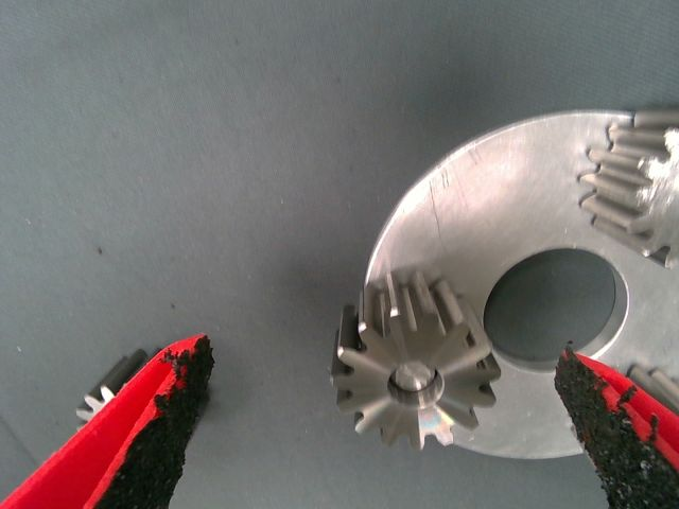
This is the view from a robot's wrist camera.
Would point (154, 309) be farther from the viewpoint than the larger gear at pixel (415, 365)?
yep

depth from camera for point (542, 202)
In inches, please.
5.2

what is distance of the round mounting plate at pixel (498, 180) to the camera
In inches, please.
5.2

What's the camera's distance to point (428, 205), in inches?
5.3

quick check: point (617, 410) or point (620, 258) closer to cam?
point (617, 410)

